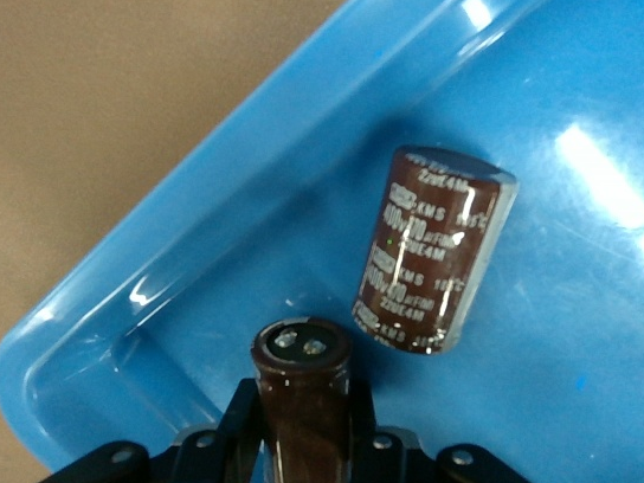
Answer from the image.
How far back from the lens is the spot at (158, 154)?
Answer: Approximately 0.141 metres
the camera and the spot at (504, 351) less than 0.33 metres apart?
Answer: Yes
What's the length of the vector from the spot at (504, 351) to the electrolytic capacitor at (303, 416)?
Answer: Approximately 0.064 metres
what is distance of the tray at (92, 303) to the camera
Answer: Approximately 0.127 metres
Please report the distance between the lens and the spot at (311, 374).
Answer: Approximately 0.125 metres
